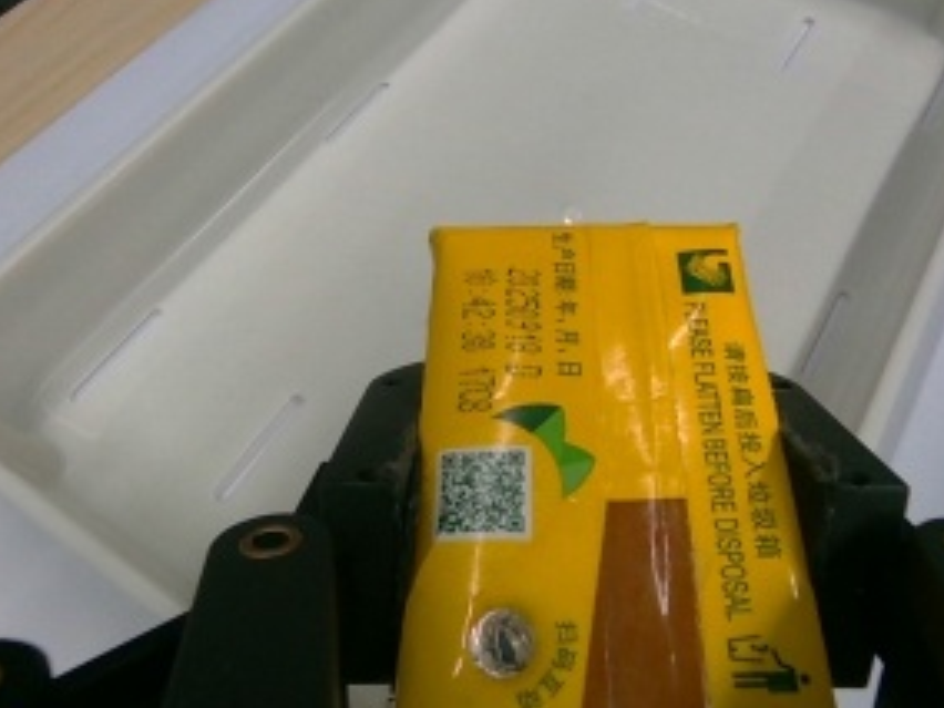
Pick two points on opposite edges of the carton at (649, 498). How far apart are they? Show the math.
Real size ~ 3.9 cm
Endpoints: (423, 498), (789, 498)
Size in pixels = 789 - 423 = 366 px
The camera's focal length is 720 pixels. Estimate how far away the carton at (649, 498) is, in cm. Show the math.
Distance from the camera = focal length * real size / size in pixels = 720 * 3.9 / 366 = 7.7 cm
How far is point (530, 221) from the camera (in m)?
0.238
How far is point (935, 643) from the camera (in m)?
0.061
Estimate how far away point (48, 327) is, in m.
0.202
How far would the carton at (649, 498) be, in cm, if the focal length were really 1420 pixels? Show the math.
Distance from the camera = focal length * real size / size in pixels = 1420 * 3.9 / 366 = 15.1 cm
